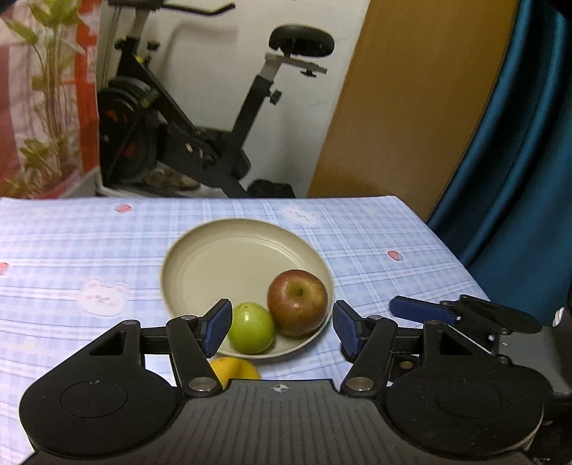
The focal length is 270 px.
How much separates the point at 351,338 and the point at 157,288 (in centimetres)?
23.3

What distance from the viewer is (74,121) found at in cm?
66.1

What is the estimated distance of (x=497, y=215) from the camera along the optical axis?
0.425 metres

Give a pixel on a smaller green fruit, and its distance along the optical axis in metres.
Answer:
[251, 327], 0.216 metres

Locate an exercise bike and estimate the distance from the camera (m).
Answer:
(200, 143), 0.721 m

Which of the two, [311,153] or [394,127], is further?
[311,153]

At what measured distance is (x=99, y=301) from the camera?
0.763ft

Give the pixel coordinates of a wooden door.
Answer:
(411, 100)

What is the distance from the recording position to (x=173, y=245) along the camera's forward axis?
0.280 metres

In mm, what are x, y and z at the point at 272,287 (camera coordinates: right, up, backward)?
(-8, -42, -241)

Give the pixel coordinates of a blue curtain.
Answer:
(518,143)

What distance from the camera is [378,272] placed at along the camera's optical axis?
0.363m

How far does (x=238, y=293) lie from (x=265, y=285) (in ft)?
0.109

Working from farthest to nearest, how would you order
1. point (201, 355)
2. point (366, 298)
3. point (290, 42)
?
point (290, 42), point (366, 298), point (201, 355)

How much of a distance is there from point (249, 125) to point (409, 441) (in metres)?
0.935

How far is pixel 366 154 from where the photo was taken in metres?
0.533

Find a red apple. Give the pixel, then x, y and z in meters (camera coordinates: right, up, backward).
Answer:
[297, 303], at (0.015, -0.055, -0.229)

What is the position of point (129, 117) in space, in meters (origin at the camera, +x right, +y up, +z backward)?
(-0.595, 0.486, -0.842)

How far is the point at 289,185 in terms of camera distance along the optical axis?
49.32 inches

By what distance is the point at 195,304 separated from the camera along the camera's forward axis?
259mm

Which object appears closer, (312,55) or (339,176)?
(339,176)

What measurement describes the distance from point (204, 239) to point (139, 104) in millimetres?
829

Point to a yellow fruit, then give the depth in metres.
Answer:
(234, 370), 0.177 metres
